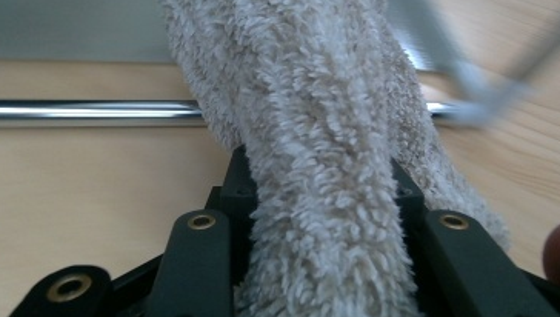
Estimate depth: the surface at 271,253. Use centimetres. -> approx. 7.2 centimetres
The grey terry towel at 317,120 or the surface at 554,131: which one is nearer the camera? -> the grey terry towel at 317,120
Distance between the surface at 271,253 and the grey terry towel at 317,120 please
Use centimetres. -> approx. 3.2 centimetres
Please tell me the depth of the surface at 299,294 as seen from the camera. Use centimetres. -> approx. 6.5 centimetres
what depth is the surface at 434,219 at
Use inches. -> approx. 2.8 inches
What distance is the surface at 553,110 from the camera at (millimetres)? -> approx. 173 millimetres
